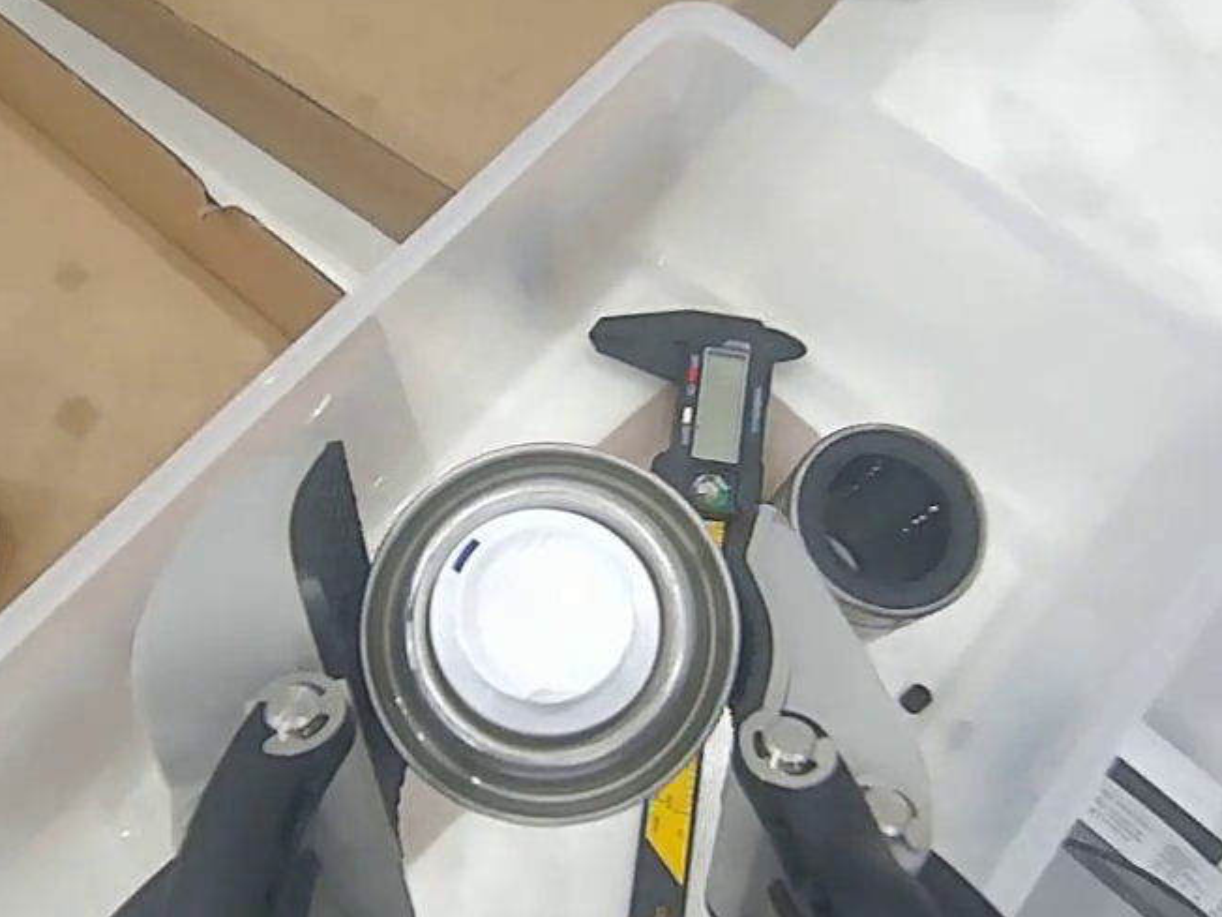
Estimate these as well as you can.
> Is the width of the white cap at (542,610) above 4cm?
nope
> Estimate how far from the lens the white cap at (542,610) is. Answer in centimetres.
10.9cm
